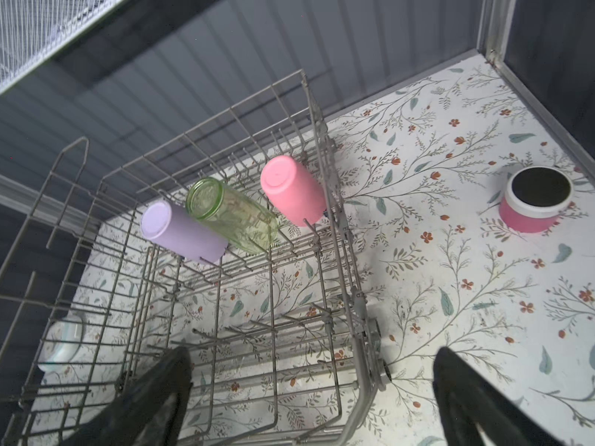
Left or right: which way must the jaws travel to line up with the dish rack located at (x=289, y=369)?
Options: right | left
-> left
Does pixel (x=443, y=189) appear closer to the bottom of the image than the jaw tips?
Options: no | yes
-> no
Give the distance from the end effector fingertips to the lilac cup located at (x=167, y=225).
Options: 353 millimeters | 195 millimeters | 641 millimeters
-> 353 millimeters
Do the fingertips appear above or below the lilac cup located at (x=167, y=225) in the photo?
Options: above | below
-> below
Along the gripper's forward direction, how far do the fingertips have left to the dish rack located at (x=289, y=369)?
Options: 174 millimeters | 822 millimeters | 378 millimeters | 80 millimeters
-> 174 millimeters
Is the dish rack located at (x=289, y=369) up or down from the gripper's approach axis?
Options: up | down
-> down
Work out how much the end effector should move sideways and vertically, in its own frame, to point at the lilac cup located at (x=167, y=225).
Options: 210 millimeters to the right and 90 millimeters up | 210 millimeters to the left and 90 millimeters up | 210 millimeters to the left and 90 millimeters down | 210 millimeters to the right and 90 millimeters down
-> 210 millimeters to the left and 90 millimeters down
